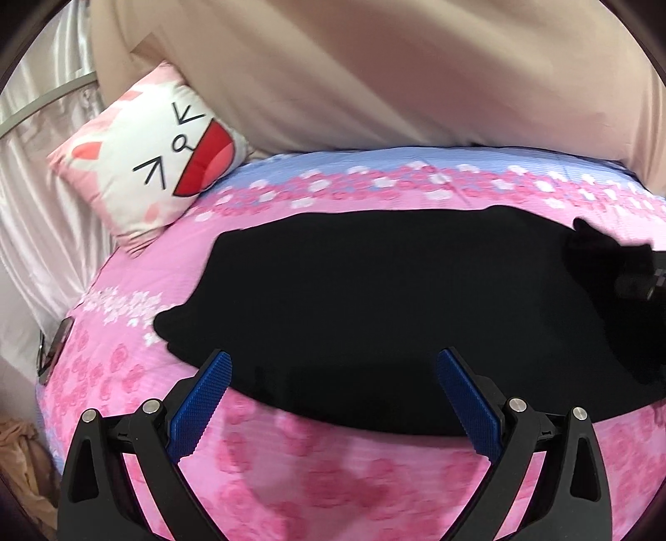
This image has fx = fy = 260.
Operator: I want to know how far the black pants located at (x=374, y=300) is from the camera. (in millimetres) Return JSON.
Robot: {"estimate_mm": 192}
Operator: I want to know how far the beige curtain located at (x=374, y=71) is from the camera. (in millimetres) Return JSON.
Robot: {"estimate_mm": 313}
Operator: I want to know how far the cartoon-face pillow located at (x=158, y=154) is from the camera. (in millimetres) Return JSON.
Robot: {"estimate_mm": 351}
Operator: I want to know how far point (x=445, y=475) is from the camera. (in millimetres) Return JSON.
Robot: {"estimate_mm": 104}
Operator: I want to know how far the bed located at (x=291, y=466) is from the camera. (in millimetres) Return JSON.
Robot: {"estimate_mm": 126}
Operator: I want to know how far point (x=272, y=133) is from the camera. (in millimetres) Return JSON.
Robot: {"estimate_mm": 471}
